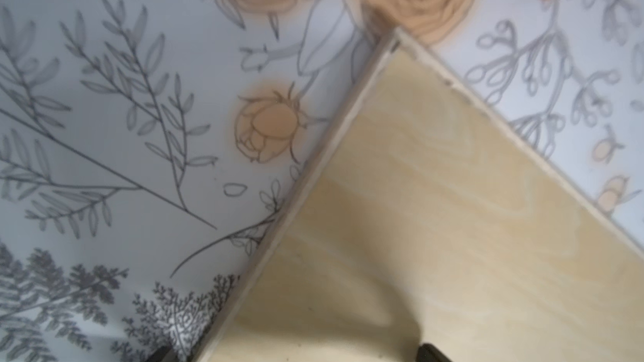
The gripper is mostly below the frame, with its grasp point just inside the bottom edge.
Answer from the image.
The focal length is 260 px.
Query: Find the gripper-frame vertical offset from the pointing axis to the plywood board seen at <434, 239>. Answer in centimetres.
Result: It's 3.6 centimetres up.
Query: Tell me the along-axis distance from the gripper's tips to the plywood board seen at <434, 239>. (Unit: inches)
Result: Approx. 0.7 inches.
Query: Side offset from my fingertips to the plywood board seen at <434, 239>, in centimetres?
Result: I'd say 5.1 centimetres right.
